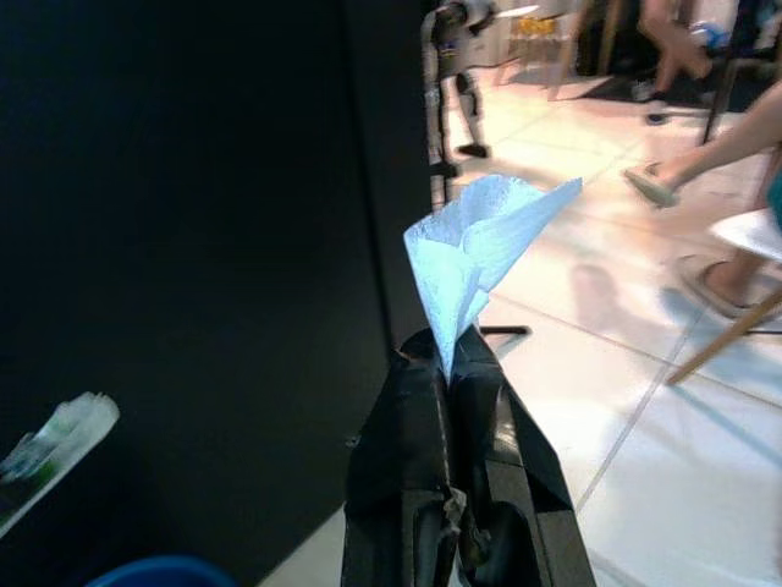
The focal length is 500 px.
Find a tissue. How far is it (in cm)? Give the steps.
Position in the image: (484, 243)
Opposite edges: (426, 217), (506, 273)
Size in the image = √((506 - 426)² + (273 - 217)²) = 98 px
True size ≈ 2.1 cm
Distance from the camera = focal length · true size / size in the image = 500 · 2.1 / 98 = 10.7 cm
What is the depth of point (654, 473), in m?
0.878
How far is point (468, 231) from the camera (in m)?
0.102
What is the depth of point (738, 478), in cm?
85.6
